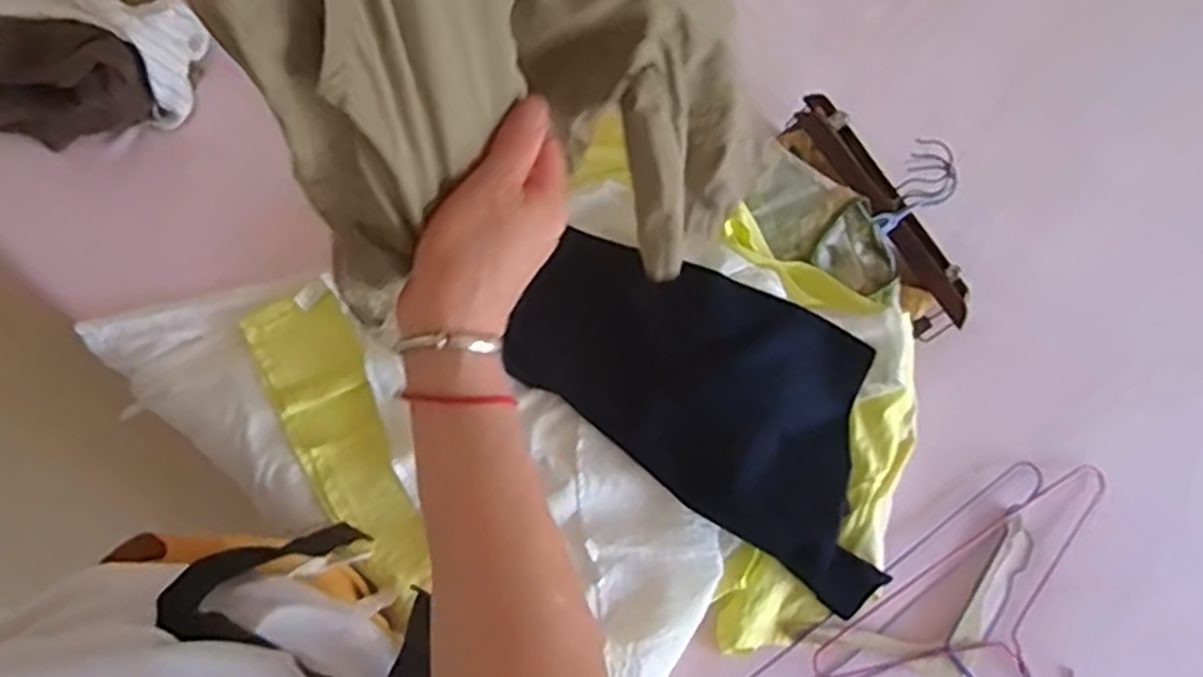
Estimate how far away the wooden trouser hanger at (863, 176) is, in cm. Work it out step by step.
Edges: (806, 95), (965, 321)
Physical span ≈ 33.2 cm
Apparent span = √((965 - 806)² + (321 - 95)²) = 276 px
Focal length ≈ 820 px
Distance = focal length · physical span / apparent span = 820 · 33.2 / 276 = 98.6 cm
